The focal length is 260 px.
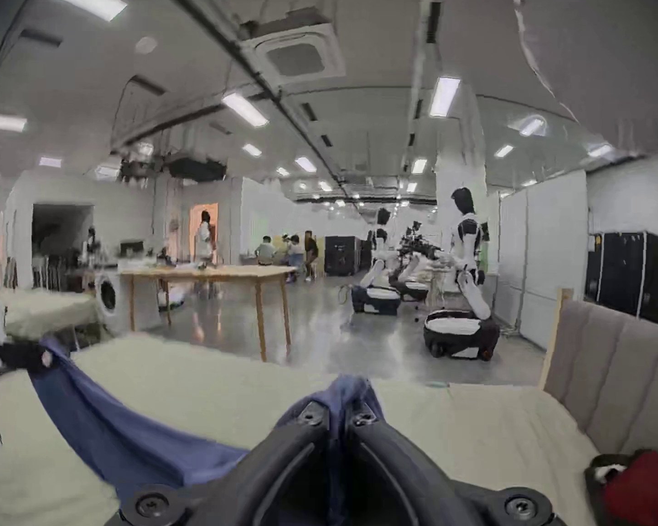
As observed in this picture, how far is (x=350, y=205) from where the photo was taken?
858.5 cm

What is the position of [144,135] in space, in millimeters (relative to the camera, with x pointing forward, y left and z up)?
(4497, 4161, 3028)

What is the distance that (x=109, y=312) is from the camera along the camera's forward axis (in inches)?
83.92

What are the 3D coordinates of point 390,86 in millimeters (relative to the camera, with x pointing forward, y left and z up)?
(5401, -1442, 4409)

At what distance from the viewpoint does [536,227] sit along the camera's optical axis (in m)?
2.242

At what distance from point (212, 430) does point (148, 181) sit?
8.715m

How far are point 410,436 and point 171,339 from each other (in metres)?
2.687

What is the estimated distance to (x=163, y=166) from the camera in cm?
646.5

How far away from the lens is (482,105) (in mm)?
5182

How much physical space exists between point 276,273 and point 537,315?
266.6 cm

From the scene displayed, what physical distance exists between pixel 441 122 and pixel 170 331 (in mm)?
6577

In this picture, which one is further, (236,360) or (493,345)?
(493,345)

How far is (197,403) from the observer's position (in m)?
0.628

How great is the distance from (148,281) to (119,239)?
5.139 meters

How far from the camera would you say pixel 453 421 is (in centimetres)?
56.6

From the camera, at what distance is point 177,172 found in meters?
6.126

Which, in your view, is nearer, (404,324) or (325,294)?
(404,324)

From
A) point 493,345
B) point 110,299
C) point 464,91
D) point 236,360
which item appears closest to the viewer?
point 236,360

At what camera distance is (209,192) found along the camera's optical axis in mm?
7233

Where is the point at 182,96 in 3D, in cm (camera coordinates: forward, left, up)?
(530.6, 384.9, 451.0)

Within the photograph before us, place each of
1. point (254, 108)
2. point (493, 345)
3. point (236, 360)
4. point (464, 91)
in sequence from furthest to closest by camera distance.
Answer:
1. point (464, 91)
2. point (254, 108)
3. point (493, 345)
4. point (236, 360)

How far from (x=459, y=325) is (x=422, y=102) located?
6.243m

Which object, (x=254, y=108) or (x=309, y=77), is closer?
(x=309, y=77)
